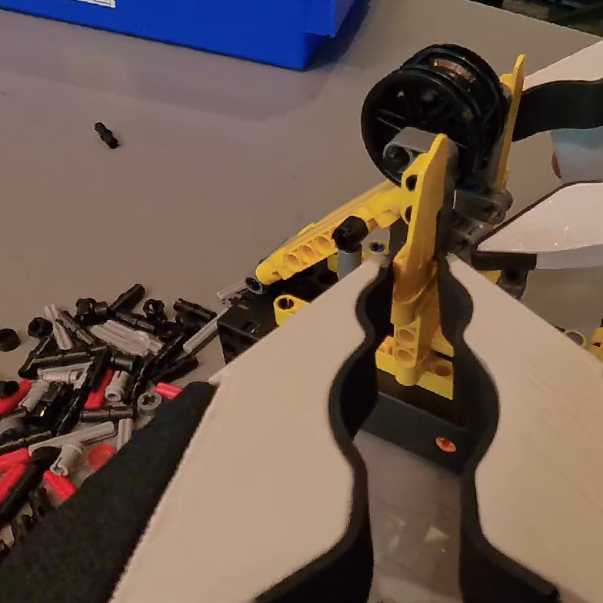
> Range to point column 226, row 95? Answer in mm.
361 millimetres
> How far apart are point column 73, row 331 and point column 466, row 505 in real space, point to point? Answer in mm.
189 millimetres
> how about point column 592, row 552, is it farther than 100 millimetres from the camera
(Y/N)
N
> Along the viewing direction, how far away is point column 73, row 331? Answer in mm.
235 millimetres
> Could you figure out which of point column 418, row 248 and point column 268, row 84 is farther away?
point column 268, row 84
